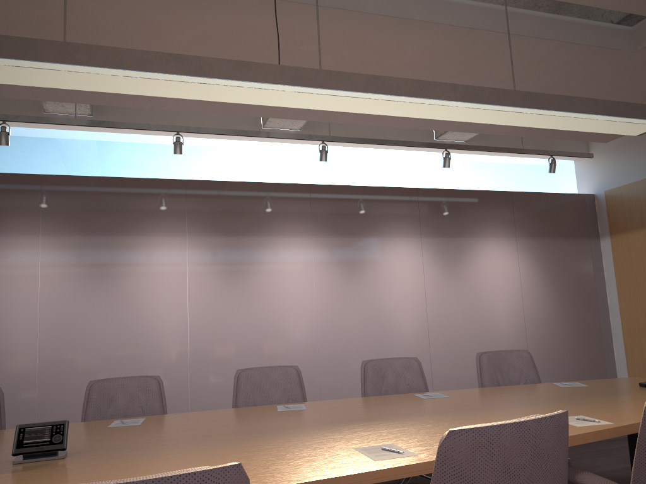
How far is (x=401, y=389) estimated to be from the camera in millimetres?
4204

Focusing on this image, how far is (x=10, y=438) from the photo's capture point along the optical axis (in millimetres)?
2782

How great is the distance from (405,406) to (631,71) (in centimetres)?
328

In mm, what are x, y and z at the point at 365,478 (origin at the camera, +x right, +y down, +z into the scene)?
(138, 768, 1818)

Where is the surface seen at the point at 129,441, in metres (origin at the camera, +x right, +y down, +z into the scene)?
(-0.89, 0.91, 2.56)

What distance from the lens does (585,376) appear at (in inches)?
320

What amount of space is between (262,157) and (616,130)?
4.63m

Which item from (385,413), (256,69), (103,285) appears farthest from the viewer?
(103,285)

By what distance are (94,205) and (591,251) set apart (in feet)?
23.2

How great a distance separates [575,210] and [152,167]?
245 inches

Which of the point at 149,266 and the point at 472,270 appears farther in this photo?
the point at 472,270

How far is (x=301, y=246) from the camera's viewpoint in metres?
7.04

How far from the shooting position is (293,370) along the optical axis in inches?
159

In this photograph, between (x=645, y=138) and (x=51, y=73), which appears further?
(x=645, y=138)

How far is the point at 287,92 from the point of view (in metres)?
2.82

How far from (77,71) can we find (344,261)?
197 inches

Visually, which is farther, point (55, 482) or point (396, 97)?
point (396, 97)

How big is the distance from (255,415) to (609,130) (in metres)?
2.88

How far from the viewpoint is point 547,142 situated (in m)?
8.60

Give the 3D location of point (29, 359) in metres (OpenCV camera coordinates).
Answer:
(-3.07, 1.23, 5.86)

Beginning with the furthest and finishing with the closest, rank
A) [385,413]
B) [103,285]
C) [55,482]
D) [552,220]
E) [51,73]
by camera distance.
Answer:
[552,220] → [103,285] → [385,413] → [51,73] → [55,482]

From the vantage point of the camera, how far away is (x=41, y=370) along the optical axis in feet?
19.3

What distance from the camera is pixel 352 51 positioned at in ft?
12.7
